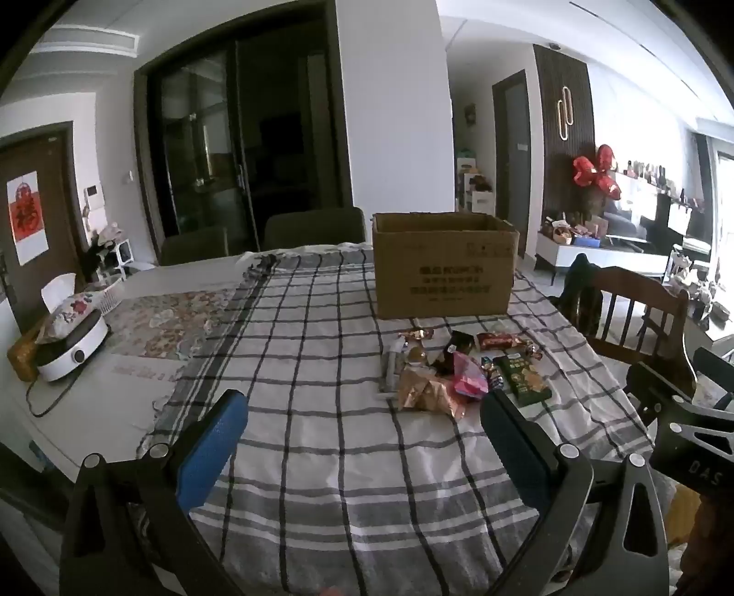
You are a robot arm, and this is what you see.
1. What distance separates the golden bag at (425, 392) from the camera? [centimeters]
roughly 28.8 cm
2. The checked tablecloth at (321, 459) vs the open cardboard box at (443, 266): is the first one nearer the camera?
yes
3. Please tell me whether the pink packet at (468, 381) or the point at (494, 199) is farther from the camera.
the point at (494, 199)
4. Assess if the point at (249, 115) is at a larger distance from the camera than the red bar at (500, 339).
yes
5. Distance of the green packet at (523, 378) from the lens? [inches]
roughly 12.1 in
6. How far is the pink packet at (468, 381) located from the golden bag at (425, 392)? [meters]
roughly 0.052 m
